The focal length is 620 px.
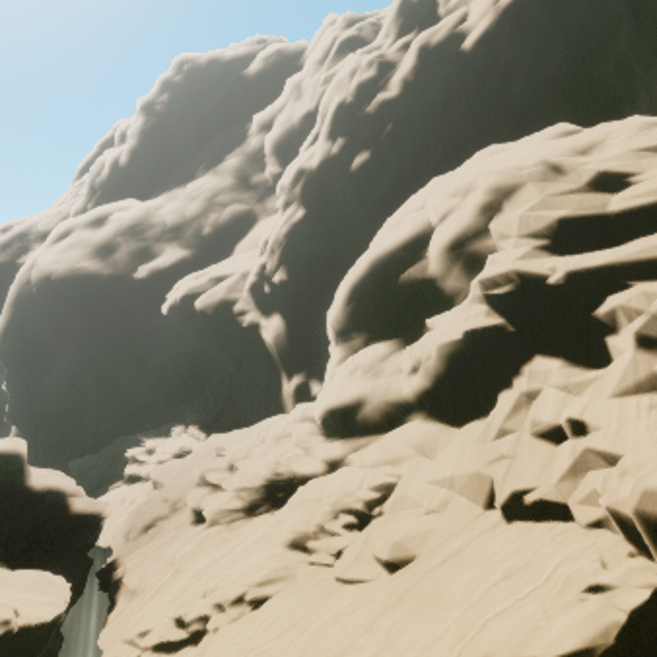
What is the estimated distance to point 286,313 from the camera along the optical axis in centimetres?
4777

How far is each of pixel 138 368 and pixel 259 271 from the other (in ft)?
60.4

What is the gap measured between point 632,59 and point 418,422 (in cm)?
3223

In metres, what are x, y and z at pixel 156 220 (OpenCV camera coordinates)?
(-20.27, -12.71, 72.42)

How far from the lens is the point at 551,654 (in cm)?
938

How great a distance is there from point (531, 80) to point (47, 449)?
65.2 m

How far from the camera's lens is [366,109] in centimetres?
4423

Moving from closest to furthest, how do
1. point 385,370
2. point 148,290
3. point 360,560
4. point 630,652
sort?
point 630,652
point 360,560
point 385,370
point 148,290

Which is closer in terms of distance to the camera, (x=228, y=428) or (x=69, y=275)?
(x=228, y=428)

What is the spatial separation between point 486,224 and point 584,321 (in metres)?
6.19

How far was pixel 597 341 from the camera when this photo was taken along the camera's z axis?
16611 mm

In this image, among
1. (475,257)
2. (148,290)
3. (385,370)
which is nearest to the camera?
(475,257)

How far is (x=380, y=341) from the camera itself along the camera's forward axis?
26396mm

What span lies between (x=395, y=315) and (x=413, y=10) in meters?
31.0

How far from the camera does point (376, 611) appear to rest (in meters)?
14.2

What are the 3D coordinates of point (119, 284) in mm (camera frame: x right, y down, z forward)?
(-22884, -4811, 67363)

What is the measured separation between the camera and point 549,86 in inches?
1501

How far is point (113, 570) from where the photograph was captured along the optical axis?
103ft

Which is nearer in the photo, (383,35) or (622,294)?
(622,294)

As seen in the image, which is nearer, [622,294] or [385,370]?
[622,294]

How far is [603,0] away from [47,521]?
4270 cm

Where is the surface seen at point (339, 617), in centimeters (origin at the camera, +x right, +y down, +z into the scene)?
(24, 678, 1475)

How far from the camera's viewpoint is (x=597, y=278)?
1679 centimetres
